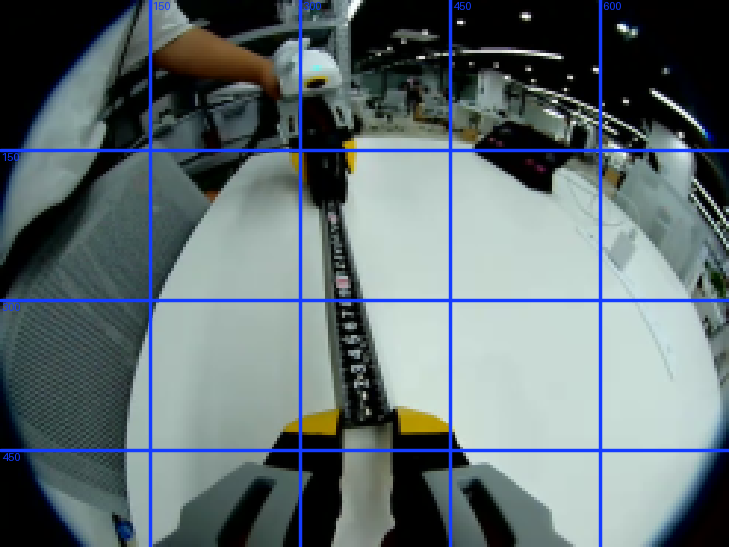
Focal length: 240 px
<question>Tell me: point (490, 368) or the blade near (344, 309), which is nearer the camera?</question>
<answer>point (490, 368)</answer>
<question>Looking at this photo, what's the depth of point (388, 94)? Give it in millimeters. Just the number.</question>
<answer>3682</answer>
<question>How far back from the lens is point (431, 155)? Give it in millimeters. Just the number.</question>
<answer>454</answer>
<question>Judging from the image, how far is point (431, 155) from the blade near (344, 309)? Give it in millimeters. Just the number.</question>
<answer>443</answer>
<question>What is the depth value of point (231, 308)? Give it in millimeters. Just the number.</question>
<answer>174</answer>
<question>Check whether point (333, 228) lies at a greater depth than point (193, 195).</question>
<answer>no</answer>
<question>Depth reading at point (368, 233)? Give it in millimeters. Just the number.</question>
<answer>244</answer>
